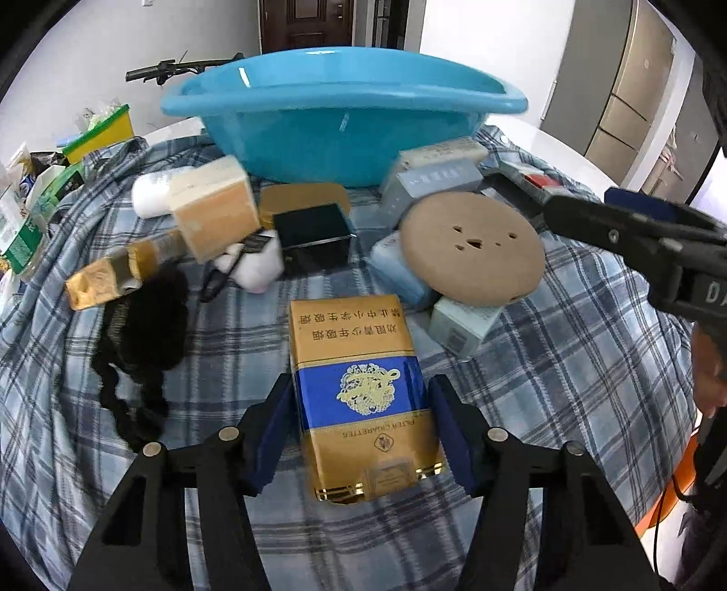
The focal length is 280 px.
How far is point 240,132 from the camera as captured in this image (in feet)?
0.49

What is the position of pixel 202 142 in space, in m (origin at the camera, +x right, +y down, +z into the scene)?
(-0.181, -0.184, 0.236)

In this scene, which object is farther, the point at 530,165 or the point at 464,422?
the point at 530,165

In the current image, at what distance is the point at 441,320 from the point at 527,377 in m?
0.06

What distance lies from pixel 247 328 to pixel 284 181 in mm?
122

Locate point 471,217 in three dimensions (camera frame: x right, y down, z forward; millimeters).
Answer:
(59, -48, 139)

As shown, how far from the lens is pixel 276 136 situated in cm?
14.9

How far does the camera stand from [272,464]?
0.255ft

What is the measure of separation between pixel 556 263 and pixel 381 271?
14.8 centimetres

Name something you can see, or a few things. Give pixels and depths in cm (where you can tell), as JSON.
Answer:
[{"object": "gold-and-blue cigarette pack", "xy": [358, 390], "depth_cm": 10.3}, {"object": "slim gold pack", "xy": [122, 272]}, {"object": "small black box", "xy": [314, 236], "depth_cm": 14.2}, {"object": "black scrunchie", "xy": [146, 328], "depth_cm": 10.4}, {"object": "tan box", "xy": [213, 214], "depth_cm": 14.4}]

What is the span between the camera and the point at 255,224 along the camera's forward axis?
16.8 centimetres

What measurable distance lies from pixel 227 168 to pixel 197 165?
12.9 centimetres

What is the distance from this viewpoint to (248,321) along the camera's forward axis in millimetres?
147

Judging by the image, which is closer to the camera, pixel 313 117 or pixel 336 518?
pixel 336 518

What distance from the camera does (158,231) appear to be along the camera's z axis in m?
0.18

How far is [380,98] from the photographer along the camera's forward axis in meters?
0.10

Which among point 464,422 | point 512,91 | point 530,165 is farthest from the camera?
point 530,165

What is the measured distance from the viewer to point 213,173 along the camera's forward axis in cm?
14.3
